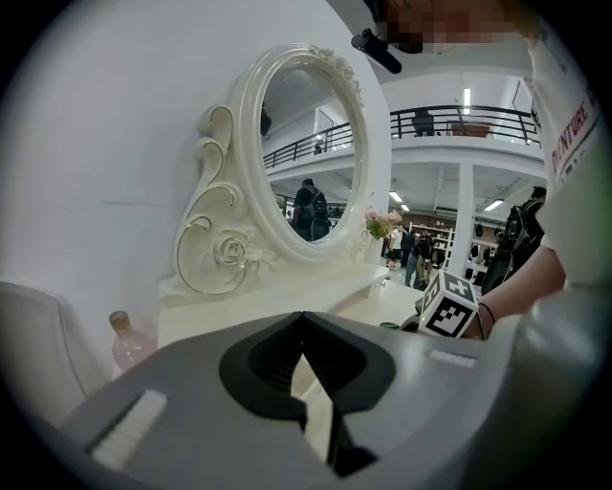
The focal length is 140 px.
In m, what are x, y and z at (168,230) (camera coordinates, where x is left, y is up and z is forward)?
(0.216, 0.021, 0.184)

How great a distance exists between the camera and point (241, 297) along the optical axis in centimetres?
25.9

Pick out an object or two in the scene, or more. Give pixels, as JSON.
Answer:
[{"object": "pink bottle", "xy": [128, 344]}, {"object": "oval carved mirror", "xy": [309, 158]}]

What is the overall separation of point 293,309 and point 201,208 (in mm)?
225

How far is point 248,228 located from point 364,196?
1.546 feet

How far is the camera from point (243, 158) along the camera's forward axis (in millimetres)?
200

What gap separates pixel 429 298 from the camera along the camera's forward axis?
0.174 meters

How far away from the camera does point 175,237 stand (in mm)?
191

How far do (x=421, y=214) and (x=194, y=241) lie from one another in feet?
20.826

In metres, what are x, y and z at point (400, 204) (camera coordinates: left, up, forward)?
(-3.408, 1.368, 4.416)

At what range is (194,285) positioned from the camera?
19.2 cm

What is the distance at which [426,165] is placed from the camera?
203.3 cm

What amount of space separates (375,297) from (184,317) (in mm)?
575

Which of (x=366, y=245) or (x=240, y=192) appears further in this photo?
(x=366, y=245)

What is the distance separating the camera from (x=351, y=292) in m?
0.348

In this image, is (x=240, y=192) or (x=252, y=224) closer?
(x=240, y=192)

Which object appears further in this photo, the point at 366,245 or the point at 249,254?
the point at 366,245

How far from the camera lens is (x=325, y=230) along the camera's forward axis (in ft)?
1.578
